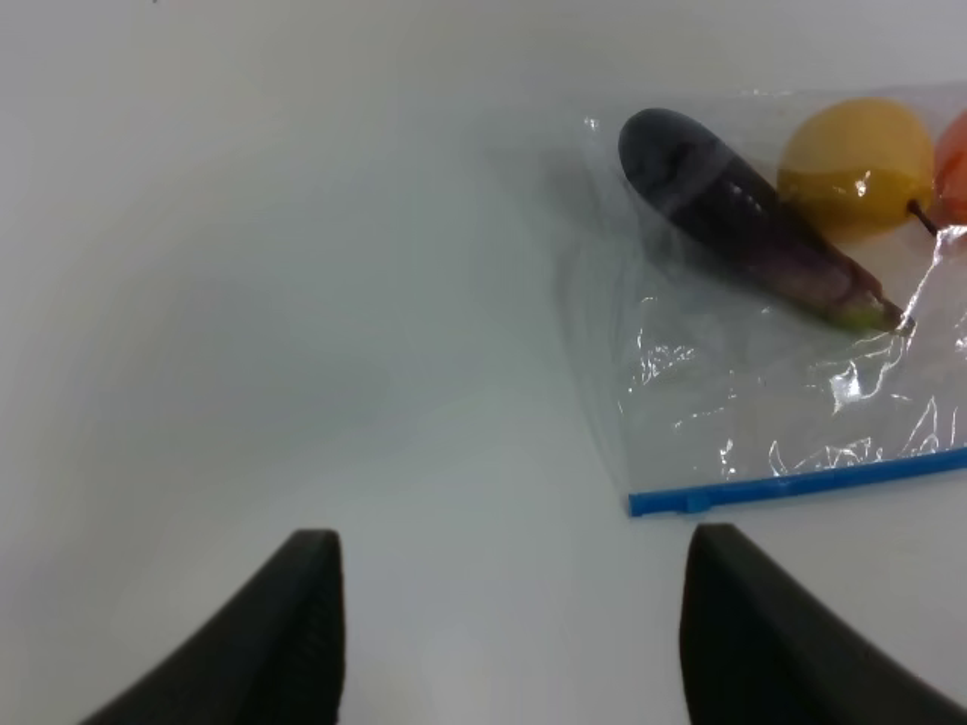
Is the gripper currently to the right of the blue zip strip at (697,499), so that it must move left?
No

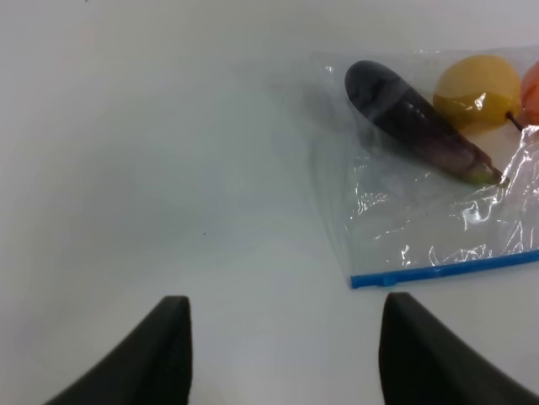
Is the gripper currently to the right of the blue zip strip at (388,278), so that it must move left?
No

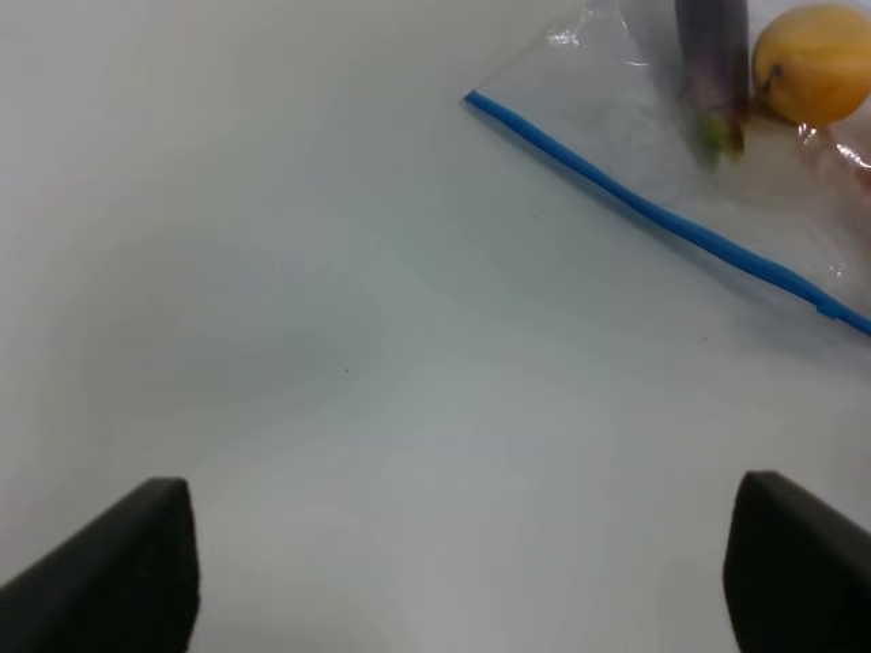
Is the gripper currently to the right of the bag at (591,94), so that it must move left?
No

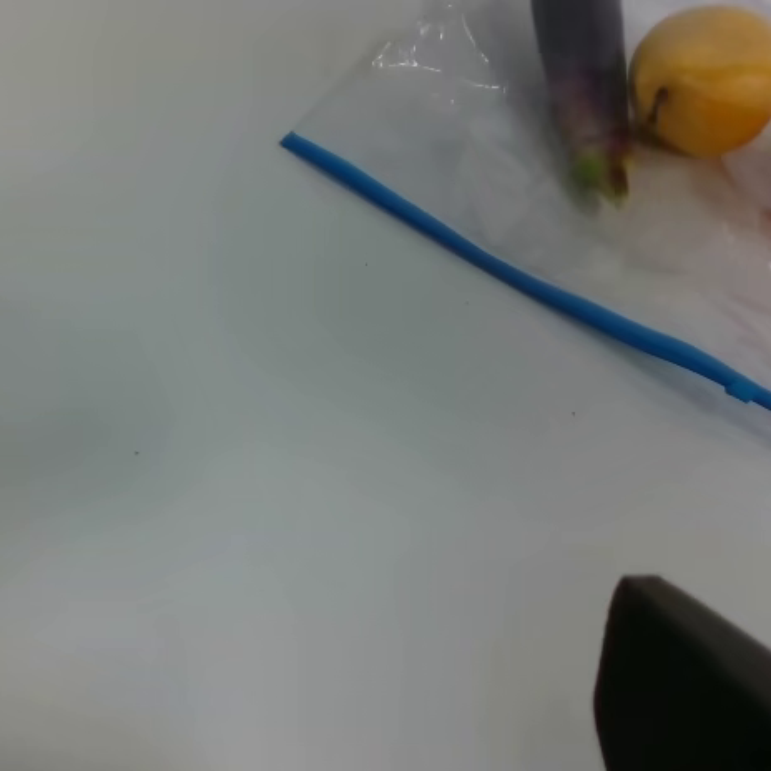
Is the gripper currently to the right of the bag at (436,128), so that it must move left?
No

